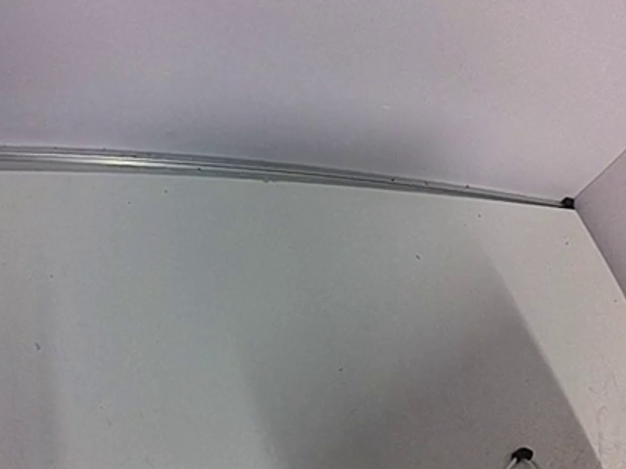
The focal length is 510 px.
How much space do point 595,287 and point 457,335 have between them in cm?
36.8

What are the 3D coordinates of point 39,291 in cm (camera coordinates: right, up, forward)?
(-21.0, -4.2, 35.5)

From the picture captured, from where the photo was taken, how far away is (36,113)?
0.422m

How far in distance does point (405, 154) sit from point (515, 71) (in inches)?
6.96

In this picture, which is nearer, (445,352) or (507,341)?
(445,352)

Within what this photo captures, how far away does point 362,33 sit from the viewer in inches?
18.54

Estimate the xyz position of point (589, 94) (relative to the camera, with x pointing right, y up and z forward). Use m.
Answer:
(0.394, 0.202, 0.645)

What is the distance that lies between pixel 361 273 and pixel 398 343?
3.20 inches

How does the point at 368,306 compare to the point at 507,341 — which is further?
the point at 507,341

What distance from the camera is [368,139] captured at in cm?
60.3

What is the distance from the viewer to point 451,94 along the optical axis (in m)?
0.577

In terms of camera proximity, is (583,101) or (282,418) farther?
(583,101)

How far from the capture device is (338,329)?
0.462m

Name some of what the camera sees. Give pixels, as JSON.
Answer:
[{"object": "thin wire stand", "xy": [522, 454]}]

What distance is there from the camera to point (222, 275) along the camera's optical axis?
44.3 cm

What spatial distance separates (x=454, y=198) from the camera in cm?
69.5

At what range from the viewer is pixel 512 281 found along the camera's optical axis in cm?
63.6

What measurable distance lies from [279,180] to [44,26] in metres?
0.290
